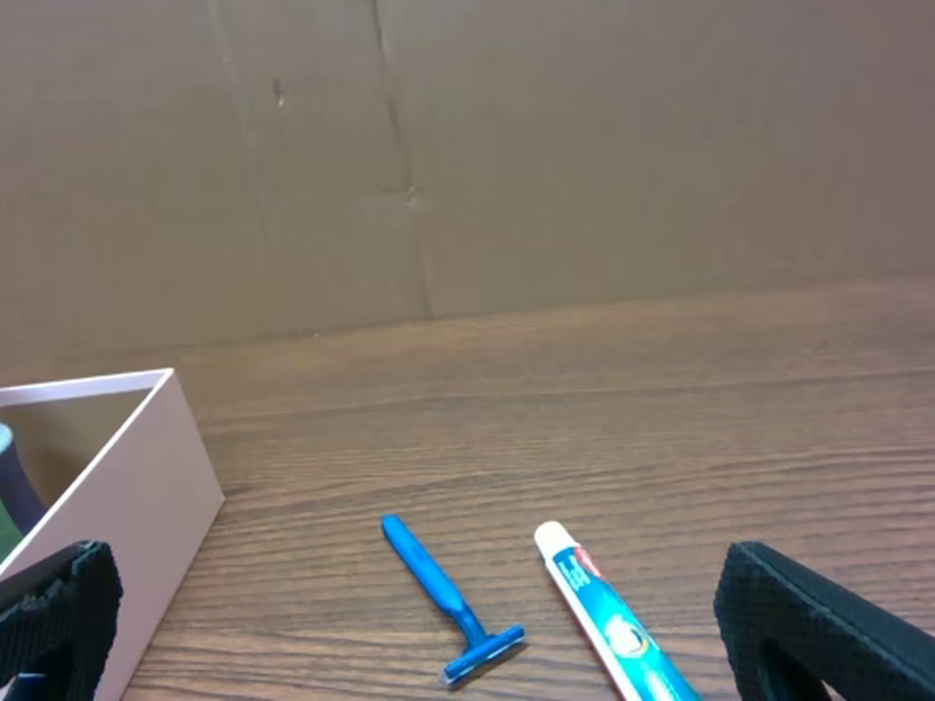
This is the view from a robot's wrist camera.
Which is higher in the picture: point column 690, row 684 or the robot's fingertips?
the robot's fingertips
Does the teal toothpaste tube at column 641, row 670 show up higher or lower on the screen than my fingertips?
lower
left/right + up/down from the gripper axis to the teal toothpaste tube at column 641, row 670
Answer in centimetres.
right 9.2 centimetres, down 15.0 centimetres
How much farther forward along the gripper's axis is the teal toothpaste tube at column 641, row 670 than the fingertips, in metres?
0.103 metres
